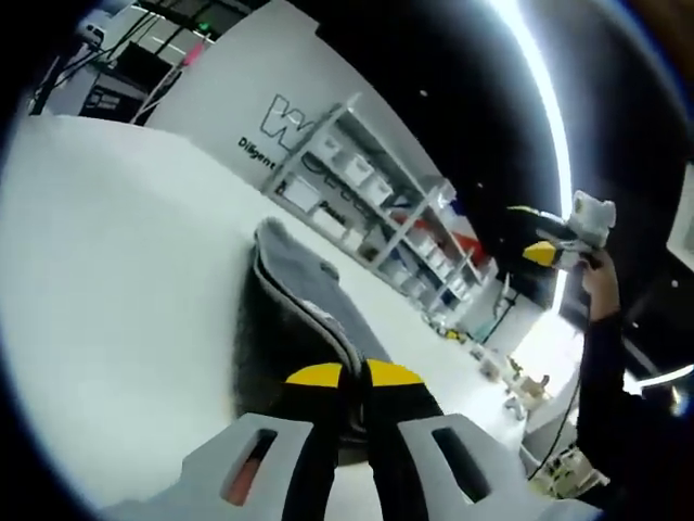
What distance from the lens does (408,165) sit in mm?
3167

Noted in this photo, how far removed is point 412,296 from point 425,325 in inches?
102.91

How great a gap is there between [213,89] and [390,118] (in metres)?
2.32

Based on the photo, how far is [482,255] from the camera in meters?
4.76

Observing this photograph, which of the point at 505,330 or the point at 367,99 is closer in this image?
the point at 367,99

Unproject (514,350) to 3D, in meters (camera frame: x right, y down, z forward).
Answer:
(3.947, 2.187, 4.176)

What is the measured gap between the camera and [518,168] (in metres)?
2.24

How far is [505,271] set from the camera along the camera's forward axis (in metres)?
4.88

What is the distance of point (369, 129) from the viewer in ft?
6.80

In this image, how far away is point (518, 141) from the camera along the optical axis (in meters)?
1.90

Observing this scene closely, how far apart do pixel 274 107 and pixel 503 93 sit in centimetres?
252.3

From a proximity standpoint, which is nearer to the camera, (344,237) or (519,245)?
(344,237)

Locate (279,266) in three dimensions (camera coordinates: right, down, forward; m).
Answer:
(-0.082, 0.008, 0.257)

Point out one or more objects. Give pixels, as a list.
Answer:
- towel (298,288)
- table (108,271)

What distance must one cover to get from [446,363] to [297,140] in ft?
8.72

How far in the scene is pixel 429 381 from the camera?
1.132ft

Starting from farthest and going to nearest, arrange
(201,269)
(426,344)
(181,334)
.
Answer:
(426,344) → (201,269) → (181,334)

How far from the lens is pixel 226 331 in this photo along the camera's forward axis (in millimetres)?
142
